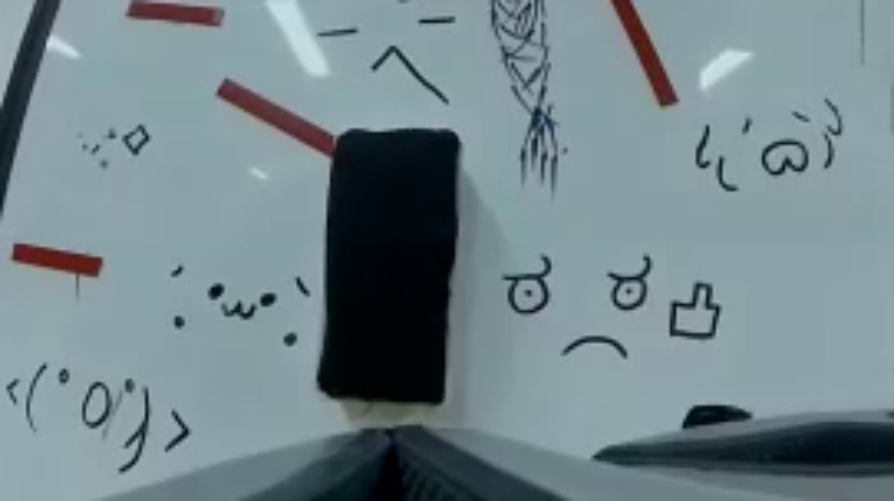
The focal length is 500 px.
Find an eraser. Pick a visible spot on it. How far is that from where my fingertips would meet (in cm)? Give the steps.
Where the fingertips would meet: pixel (412, 416), depth ≈ 11.0 cm
Eraser: pixel (394, 268), depth ≈ 19.5 cm
Ahead = object depth - fingertip depth = 19.5 - 11.0 = 8.5 cm
Right of the fingertips ≈ -0.2 cm
Down from the fingertips ≈ -2.1 cm
Total distance = √(ahead² + right² + down²) = √(8.5² + (-0.2)² + (-2.1)²) = 8.8 cm
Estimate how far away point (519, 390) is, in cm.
20.6
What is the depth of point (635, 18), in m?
0.231
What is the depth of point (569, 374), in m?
0.205
